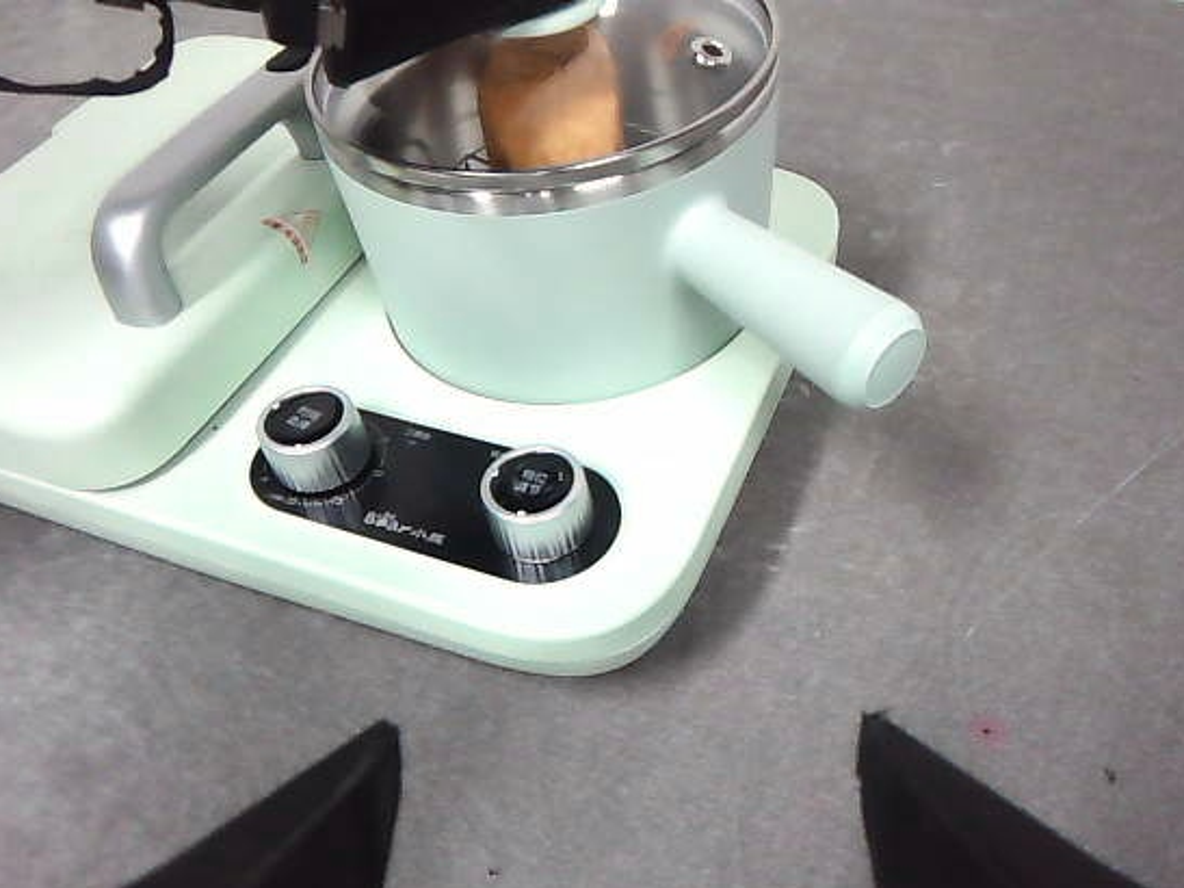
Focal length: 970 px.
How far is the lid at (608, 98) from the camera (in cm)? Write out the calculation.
Actual size ≈ 14.3 cm
Edge pixels: (336, 161), (773, 60)
Size in the image = sqrt((773 - 336)^2 + (161 - 60)^2) = 449 px
Distance = focal length * actual size / size in the image = 970 * 14.3 / 449 = 30.9 cm
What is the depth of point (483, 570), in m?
0.31
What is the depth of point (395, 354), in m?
0.38
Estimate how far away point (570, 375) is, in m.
0.34
